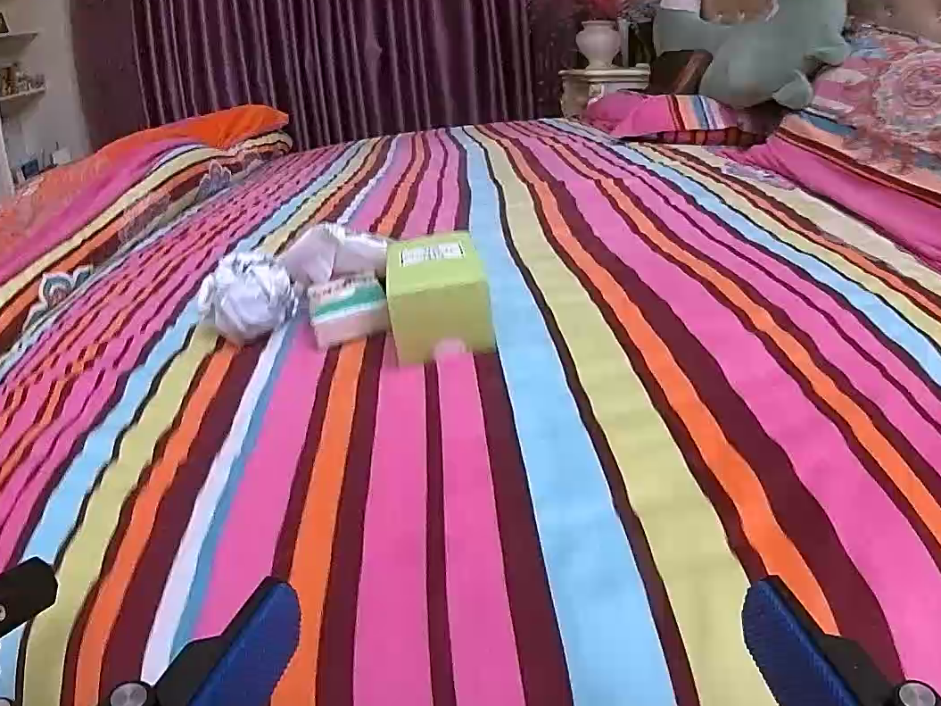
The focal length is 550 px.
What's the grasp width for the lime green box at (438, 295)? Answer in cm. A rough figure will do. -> 5
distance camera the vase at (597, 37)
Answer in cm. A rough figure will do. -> 170
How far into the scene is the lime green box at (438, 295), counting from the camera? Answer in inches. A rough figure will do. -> 11
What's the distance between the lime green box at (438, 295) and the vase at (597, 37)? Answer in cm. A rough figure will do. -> 203
